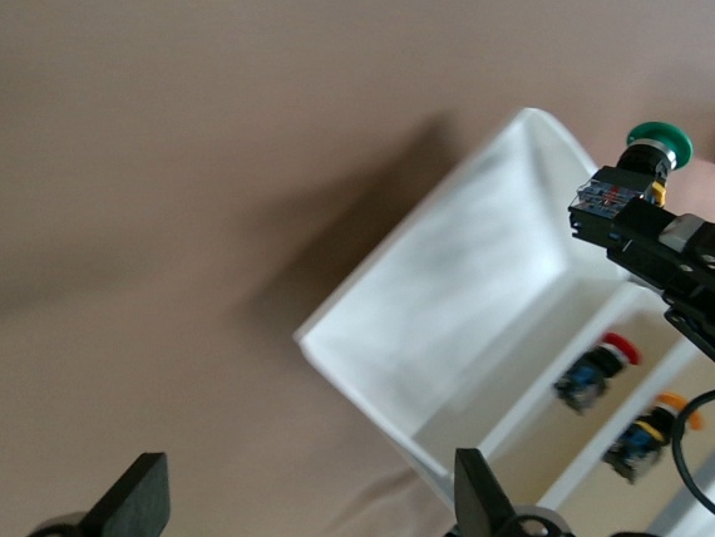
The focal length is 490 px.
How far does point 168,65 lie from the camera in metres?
0.30

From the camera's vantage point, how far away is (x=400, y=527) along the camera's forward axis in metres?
0.77

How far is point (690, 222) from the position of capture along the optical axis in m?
0.30

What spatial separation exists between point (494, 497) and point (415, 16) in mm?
360

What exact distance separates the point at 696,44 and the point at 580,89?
201mm

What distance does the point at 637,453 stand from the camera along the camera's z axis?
1.322 feet

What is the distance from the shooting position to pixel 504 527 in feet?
0.35

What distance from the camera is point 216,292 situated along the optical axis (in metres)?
0.39

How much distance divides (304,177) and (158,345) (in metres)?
0.18

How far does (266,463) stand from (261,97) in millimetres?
381

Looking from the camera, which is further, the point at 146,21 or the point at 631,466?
the point at 631,466

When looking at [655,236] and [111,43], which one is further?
[655,236]

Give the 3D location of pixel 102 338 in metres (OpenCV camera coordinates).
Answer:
(-0.192, 0.053, 0.358)

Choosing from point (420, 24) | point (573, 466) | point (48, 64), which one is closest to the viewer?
point (48, 64)

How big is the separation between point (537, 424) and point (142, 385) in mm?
357

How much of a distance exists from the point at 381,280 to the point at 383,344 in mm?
70

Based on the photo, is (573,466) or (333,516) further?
(333,516)

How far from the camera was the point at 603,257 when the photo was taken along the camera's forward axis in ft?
1.60

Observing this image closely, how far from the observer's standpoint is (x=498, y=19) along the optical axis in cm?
42.1

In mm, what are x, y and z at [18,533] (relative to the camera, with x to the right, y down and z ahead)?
(-285, 223, 394)

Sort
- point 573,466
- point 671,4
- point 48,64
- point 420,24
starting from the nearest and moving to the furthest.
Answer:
point 48,64 → point 420,24 → point 573,466 → point 671,4

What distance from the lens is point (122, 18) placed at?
278mm

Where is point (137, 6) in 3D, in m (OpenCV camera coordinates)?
(-0.128, -0.152, 0.280)
